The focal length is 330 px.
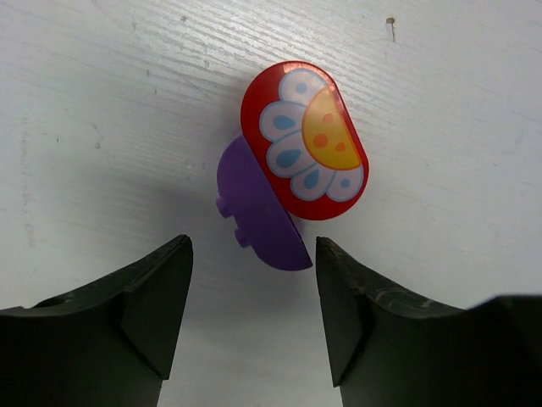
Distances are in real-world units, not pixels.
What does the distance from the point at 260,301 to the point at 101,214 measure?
0.311 feet

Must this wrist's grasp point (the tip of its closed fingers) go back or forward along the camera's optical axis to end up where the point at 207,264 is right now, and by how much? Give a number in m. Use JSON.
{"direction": "forward", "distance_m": 0.026}

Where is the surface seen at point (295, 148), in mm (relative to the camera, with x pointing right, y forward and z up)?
(12, 126, 22)

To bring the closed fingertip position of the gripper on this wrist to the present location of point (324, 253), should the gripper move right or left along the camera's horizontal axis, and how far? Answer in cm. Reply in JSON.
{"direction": "right", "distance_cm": 2.8}

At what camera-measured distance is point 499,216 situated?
176mm

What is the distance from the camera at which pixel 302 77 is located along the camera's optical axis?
11.9 cm

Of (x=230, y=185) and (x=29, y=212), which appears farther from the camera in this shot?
(x=29, y=212)

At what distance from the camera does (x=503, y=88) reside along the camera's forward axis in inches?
6.11

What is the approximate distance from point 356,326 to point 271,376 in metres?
0.143

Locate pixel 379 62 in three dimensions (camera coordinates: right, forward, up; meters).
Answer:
(0.052, 0.148, 0.065)

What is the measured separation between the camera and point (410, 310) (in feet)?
0.221

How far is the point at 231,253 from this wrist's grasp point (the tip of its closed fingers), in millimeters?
28

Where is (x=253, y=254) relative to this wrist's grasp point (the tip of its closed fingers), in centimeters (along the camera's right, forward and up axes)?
(0.0, 2.6, -0.8)

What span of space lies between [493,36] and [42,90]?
0.201 m

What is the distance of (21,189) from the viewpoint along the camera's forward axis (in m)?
0.157

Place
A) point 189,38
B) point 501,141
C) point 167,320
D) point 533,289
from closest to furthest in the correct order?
point 167,320, point 189,38, point 501,141, point 533,289

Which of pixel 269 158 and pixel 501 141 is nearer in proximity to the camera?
pixel 269 158

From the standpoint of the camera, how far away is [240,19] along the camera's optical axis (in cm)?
14.0

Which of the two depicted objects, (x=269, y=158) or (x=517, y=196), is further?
(x=517, y=196)

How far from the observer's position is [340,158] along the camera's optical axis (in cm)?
12.8

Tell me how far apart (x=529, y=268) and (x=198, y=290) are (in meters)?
0.188

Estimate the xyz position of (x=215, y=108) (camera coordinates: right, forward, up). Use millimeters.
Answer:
(-22, 151, 45)

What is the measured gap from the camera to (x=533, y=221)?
0.587ft

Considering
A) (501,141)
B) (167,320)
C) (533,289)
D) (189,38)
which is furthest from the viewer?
(533,289)

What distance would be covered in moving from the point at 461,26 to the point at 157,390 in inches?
7.37

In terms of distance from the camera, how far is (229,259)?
0.175 metres

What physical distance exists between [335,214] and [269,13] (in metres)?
0.089
